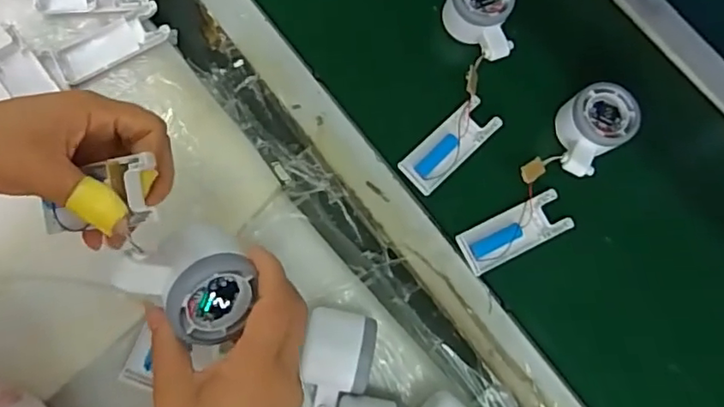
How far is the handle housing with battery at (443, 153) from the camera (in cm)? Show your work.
Edge pixels: (418, 191), (498, 116)
True span ≈ 10.3 cm
Apparent span = √((498 - 418)² + (191 - 116)²) = 110 px
Focal length ≈ 570 px
Depth = focal length × true span / apparent span = 570 × 10.3 / 110 = 53.4 cm
